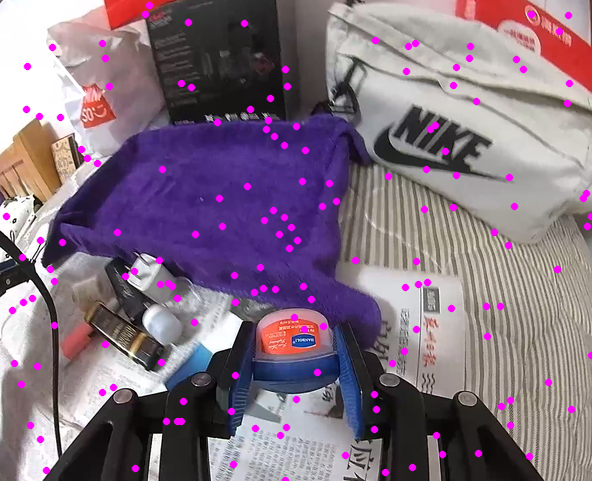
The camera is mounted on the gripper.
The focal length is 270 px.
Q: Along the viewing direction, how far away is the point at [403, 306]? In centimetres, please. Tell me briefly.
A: Close to 17.1 cm.
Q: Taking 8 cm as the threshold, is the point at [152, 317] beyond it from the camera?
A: Yes
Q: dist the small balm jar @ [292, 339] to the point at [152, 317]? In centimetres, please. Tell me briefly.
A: My estimate is 11.7 cm.
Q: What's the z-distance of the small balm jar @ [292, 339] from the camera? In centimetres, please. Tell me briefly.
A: Approximately 9.7 cm.
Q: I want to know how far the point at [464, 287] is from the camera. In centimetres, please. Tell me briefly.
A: Around 18.2 cm.
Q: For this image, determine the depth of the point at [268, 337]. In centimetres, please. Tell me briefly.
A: Roughly 10.1 cm from the viewpoint.
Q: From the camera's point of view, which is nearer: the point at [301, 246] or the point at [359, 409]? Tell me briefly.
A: Should be the point at [359, 409].
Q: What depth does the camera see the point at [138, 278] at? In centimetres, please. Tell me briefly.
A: Depth: 17.6 cm.
